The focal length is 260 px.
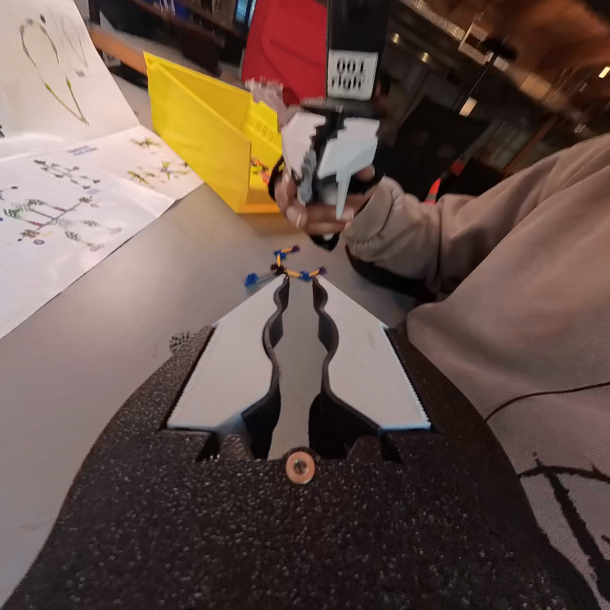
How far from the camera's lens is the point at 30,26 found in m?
0.291

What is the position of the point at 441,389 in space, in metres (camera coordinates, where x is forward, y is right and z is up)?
(0.073, 0.039, -0.024)

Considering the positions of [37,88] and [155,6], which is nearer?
[37,88]

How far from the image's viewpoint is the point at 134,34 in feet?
7.434

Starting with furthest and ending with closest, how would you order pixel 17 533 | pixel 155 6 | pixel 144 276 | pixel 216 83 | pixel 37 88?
pixel 155 6 → pixel 216 83 → pixel 37 88 → pixel 144 276 → pixel 17 533

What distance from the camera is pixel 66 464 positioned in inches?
5.23

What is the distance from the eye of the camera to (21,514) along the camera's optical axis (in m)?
0.116

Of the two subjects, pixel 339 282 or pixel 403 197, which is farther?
pixel 339 282

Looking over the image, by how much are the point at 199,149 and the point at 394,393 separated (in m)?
0.442

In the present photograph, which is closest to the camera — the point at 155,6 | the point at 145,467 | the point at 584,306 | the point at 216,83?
the point at 145,467

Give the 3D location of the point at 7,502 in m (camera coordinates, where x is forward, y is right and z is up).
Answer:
(0.117, -0.137, -0.090)

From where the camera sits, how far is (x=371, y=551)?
42 mm

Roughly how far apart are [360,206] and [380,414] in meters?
0.266

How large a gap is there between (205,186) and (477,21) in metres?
6.571

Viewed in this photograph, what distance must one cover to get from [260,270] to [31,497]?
245 mm

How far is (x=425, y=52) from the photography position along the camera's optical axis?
4.488 meters

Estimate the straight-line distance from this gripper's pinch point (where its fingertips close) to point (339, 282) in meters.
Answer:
0.219

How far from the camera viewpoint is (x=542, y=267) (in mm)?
228

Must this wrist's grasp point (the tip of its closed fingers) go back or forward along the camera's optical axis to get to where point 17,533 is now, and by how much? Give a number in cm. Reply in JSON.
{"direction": "back", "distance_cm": 4.0}

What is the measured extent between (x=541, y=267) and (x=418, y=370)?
0.237 m

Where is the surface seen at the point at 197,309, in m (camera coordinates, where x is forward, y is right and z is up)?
(0.234, -0.098, -0.004)

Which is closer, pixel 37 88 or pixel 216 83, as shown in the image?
pixel 37 88

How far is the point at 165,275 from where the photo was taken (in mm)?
245

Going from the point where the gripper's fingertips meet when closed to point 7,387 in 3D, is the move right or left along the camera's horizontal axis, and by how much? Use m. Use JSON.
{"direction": "left", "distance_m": 0.167}

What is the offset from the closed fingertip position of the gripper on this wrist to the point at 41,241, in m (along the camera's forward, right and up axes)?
(0.062, -0.221, 0.038)

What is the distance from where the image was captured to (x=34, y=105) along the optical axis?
0.301m

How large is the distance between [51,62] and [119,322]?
1.240 feet
